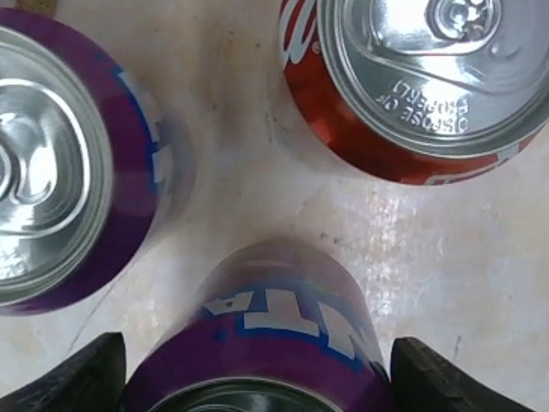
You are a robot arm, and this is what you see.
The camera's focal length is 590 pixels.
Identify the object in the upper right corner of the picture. It is a red drink can with a silver top.
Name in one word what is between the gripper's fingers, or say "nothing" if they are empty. Can
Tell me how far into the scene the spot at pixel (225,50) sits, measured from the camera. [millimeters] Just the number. 226
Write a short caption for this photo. Three drink cans on a pale surface
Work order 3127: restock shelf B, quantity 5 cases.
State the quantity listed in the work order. 5 cases
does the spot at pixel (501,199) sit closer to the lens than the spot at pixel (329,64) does no
